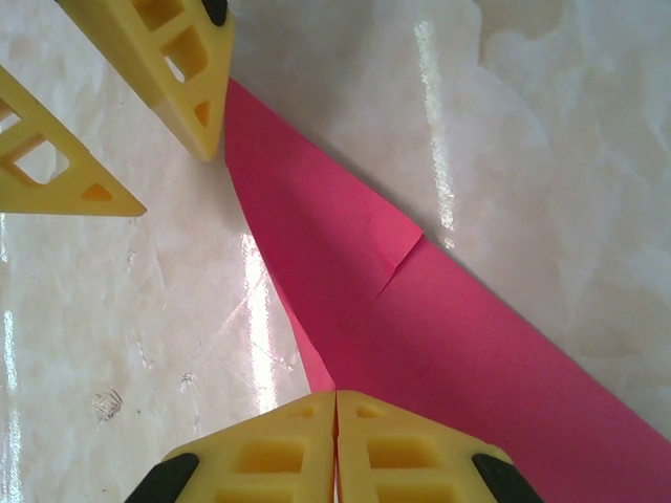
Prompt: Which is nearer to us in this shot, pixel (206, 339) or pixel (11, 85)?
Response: pixel (11, 85)

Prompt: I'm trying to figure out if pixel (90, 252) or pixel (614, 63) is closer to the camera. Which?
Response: pixel (614, 63)

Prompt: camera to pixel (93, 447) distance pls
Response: 0.173 meters

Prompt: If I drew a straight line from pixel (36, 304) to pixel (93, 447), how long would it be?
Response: 0.069 meters

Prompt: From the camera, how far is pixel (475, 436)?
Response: 0.124 meters

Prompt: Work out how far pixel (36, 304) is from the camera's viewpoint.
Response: 0.185 meters

